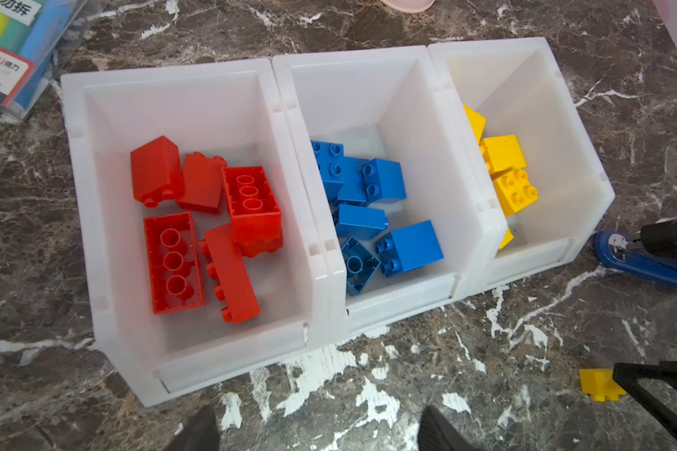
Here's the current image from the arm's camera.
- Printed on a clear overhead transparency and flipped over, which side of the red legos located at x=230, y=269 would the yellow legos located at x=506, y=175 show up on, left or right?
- left
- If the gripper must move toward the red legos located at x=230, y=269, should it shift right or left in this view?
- left
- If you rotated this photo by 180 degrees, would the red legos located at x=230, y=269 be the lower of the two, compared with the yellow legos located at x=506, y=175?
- no
